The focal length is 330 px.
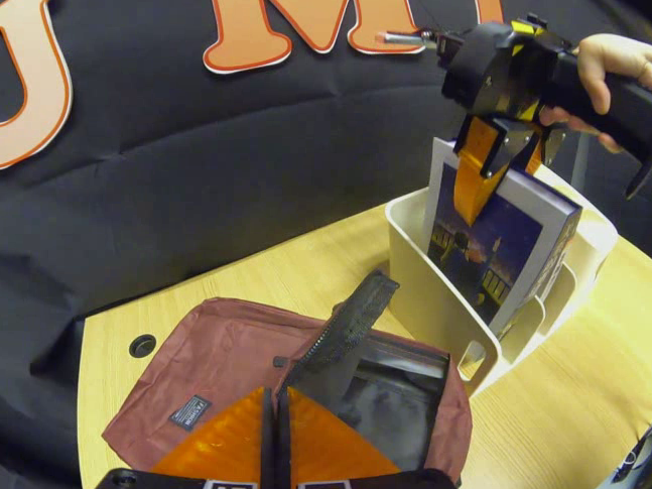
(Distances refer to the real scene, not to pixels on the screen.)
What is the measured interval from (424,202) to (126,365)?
1.890 ft

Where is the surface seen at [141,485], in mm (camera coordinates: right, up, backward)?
(-43, -70, -49)

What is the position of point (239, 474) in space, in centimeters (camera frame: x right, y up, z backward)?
(-2.1, -7.6, -6.9)

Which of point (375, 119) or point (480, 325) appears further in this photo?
point (375, 119)

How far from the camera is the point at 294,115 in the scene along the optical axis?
0.455 metres

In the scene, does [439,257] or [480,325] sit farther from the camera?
[439,257]

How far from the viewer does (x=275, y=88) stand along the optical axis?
409mm

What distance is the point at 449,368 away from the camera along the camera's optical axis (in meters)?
0.328

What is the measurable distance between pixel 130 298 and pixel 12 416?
394 millimetres

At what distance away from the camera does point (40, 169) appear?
308mm

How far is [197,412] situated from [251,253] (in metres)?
0.379

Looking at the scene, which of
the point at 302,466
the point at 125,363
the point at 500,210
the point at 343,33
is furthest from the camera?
the point at 125,363

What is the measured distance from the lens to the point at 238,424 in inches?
3.94

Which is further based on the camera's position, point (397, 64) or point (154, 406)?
point (397, 64)

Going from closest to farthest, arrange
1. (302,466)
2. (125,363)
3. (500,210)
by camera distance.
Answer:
(302,466) < (500,210) < (125,363)

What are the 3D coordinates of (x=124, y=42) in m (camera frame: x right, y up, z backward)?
(-0.224, 0.292, -0.262)

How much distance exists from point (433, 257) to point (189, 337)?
1.121 ft

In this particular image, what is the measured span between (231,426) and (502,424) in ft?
1.288

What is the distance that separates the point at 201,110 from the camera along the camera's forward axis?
380mm

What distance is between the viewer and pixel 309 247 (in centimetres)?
64.8

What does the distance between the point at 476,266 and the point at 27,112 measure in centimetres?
59.4

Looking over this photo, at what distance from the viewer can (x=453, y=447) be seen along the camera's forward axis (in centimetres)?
26.6

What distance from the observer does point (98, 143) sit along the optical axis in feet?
1.095
